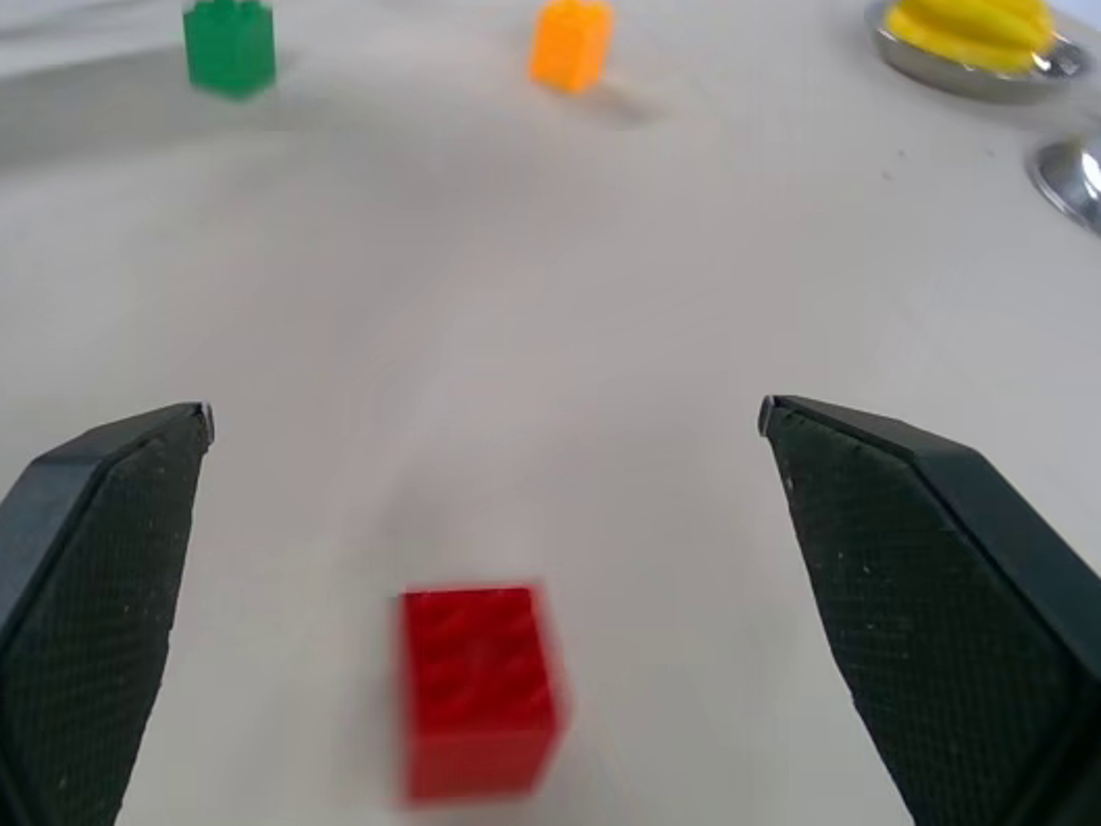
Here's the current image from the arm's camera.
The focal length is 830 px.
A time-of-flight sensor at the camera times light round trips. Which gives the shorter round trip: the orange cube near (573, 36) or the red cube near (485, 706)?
the red cube
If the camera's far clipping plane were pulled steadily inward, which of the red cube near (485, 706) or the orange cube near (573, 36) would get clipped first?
the orange cube
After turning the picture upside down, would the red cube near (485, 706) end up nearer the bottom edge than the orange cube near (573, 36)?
no
